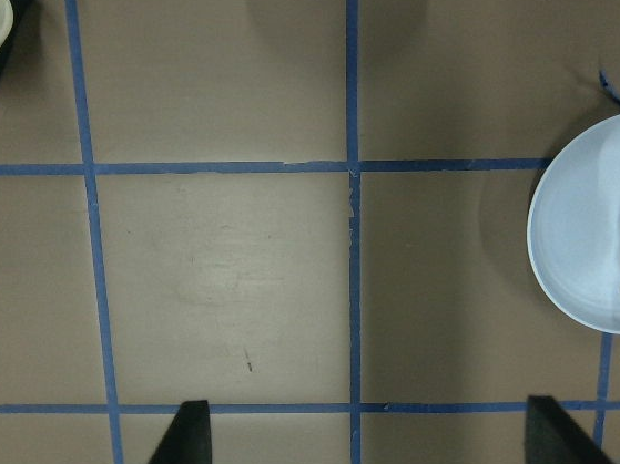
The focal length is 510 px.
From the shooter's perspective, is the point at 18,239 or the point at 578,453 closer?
the point at 578,453

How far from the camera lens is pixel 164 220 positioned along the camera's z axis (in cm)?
47.7

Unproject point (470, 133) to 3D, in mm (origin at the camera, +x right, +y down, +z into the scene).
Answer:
(142, -87, 449)

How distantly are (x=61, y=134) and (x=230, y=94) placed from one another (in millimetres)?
156

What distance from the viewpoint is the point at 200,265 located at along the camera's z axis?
484mm

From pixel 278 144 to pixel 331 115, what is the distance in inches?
2.07

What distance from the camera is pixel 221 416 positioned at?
517mm

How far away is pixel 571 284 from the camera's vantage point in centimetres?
46.7

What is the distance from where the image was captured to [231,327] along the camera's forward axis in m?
0.50

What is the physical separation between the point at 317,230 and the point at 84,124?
0.23m

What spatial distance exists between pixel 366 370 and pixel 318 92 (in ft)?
0.87

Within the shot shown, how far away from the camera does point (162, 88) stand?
0.45 m

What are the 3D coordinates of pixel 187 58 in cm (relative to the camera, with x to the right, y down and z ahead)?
(-10.5, -15.0, 44.5)

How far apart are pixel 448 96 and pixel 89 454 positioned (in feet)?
1.62

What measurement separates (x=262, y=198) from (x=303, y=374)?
177 mm

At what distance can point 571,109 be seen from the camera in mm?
441

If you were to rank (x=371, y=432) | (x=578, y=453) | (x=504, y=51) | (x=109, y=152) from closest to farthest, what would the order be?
(x=578, y=453), (x=504, y=51), (x=109, y=152), (x=371, y=432)

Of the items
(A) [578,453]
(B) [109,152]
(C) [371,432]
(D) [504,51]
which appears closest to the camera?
(A) [578,453]

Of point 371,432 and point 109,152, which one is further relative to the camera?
point 371,432

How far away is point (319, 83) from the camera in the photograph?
0.45 metres

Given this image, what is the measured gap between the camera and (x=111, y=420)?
1.713ft

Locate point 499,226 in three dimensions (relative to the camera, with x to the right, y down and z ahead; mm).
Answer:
(173, -5, 466)
